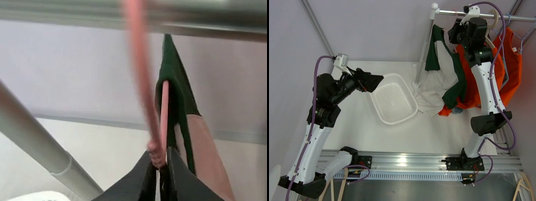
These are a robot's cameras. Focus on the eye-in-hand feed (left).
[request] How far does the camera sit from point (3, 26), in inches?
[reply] 21.2
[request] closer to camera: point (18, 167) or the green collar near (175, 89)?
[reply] green collar near (175, 89)
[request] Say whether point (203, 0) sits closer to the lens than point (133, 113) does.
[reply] Yes
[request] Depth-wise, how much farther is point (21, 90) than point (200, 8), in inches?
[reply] 25.9
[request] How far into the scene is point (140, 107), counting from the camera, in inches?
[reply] 25.0
